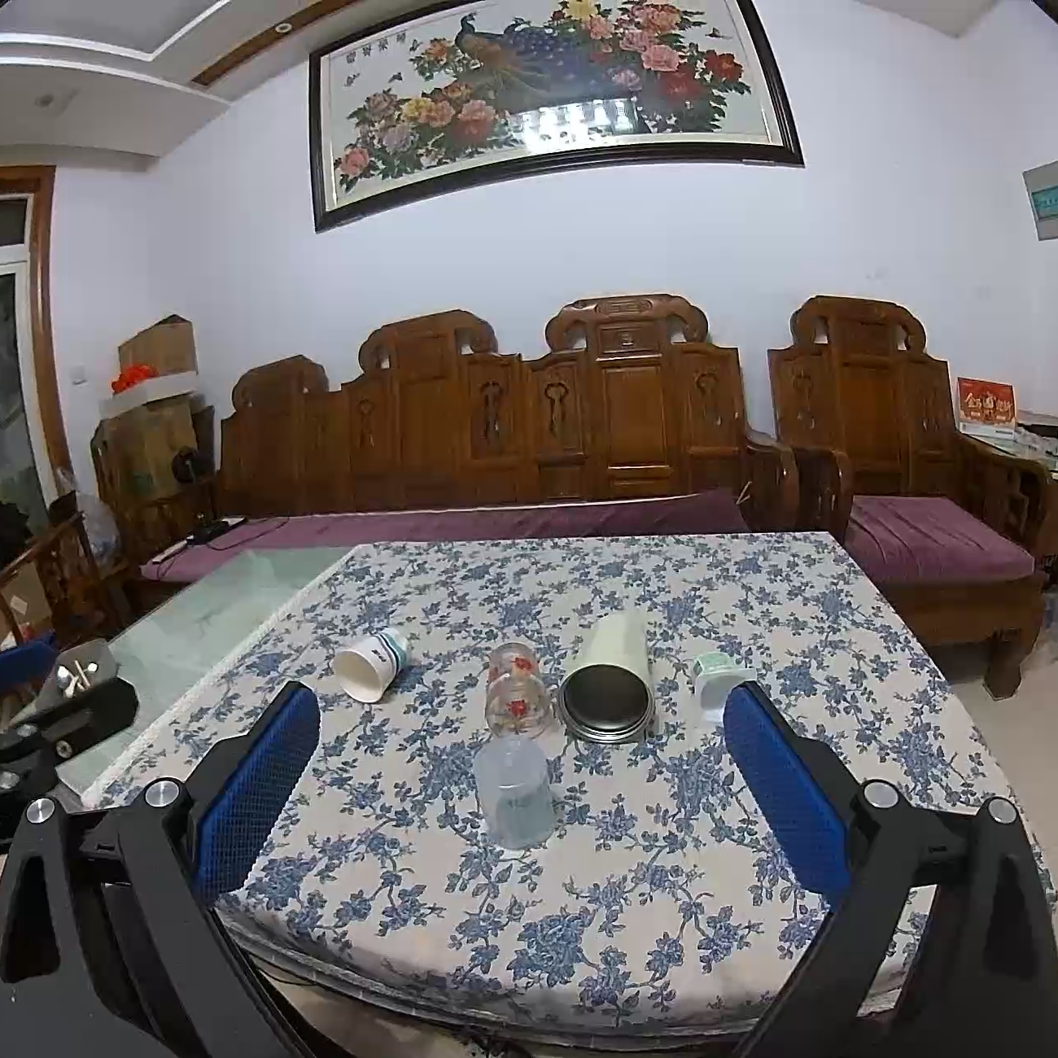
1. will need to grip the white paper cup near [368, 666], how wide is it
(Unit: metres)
0.064 metres
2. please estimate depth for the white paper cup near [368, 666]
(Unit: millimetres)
543 millimetres
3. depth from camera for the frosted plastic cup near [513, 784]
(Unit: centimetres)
33.0 centimetres
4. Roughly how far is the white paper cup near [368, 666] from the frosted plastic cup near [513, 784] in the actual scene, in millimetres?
273 millimetres
